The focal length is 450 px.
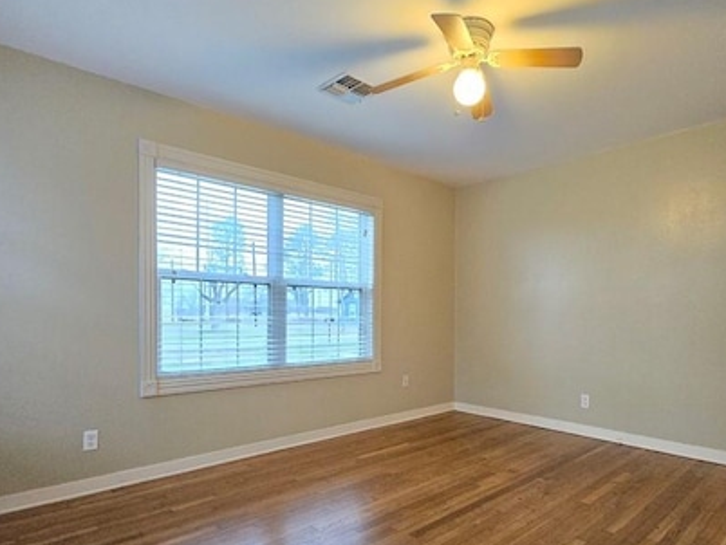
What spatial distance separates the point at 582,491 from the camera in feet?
8.38

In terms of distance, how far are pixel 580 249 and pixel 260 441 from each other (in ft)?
10.8

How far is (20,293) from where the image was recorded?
2.69 metres

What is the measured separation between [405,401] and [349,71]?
310 cm

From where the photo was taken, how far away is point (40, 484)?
260 cm

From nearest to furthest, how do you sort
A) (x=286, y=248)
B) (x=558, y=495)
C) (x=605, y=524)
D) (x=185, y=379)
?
(x=605, y=524) → (x=558, y=495) → (x=185, y=379) → (x=286, y=248)

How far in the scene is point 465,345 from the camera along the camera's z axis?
4952 mm

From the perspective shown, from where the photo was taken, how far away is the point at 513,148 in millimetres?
3928

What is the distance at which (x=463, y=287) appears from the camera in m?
5.05

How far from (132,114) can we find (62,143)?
0.46 m

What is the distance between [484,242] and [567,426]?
6.85 feet

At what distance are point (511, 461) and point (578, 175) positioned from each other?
8.70ft

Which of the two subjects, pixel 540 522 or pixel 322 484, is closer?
pixel 540 522

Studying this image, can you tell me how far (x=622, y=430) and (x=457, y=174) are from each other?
291 cm

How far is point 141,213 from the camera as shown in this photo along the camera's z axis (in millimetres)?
3129

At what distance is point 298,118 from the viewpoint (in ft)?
11.6

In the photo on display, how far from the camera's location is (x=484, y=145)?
3878 mm

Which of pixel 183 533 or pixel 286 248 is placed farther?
pixel 286 248

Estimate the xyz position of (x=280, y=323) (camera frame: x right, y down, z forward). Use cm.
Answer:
(-65, 45, 374)

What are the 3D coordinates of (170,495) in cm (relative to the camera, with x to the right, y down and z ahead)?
(-116, 138, 269)

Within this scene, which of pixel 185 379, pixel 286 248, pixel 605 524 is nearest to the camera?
pixel 605 524

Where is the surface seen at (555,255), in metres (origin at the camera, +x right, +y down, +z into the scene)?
(1.89, -0.14, 4.24)

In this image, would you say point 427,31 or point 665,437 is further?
point 665,437
